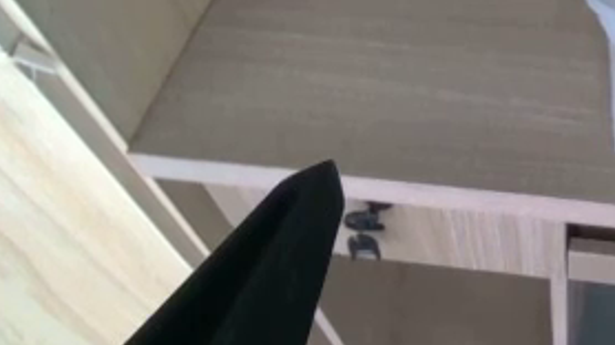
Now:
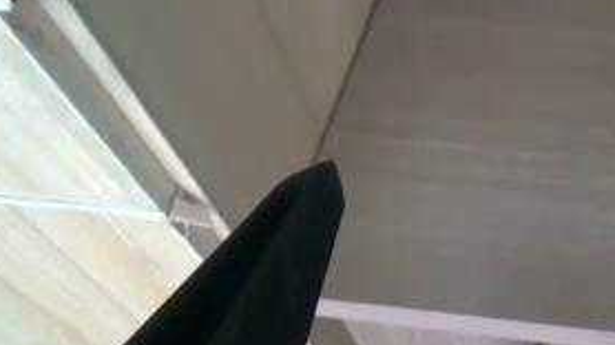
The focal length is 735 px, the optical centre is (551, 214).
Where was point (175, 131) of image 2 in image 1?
out of view
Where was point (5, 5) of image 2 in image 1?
out of view
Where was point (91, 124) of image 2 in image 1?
out of view
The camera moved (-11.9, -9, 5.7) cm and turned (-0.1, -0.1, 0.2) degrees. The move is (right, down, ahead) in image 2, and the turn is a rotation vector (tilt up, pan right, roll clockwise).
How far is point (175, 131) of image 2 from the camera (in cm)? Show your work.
Match in image 1: out of view, so can't triangulate
Depth by eye ~ 33.7 cm
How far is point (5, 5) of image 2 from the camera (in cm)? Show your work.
Match in image 1: out of view, so can't triangulate
Depth by eye ~ 24.3 cm
